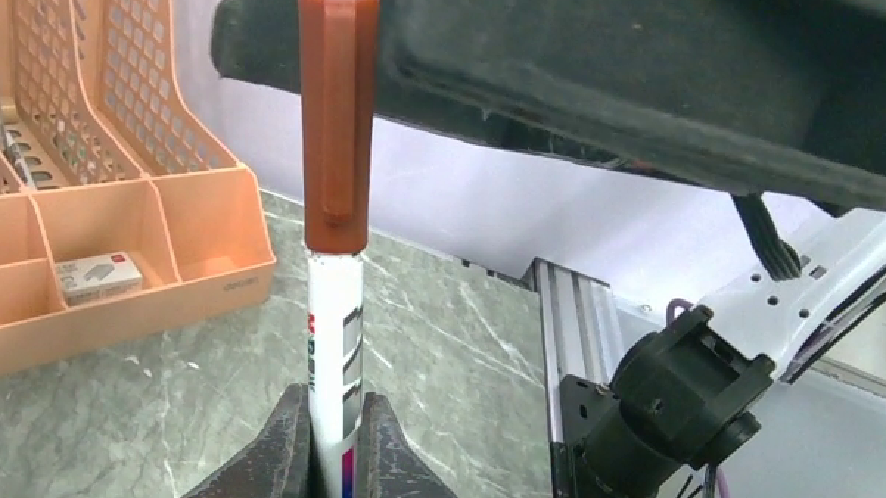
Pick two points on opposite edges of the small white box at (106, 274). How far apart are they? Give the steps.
Real size ≈ 4.9 cm
Opposite edges: (62, 285), (136, 267)
Size in pixels = sqrt((136 - 62)^2 + (285 - 267)^2) = 76 px
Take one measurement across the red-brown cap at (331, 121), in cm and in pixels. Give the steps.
Real size ≈ 1.1 cm
Opposite edges: (302, 121), (372, 121)
Size in pixels = 372 - 302 = 70 px
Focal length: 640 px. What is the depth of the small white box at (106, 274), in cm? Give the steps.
Depth = focal length * real size / size in pixels = 640 * 4.9 / 76 = 41.3 cm
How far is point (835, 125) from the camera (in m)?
0.094
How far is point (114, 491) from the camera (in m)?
0.364
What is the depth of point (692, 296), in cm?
71.9
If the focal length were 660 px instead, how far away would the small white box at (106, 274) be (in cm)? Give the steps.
Depth = focal length * real size / size in pixels = 660 * 4.9 / 76 = 42.6 cm
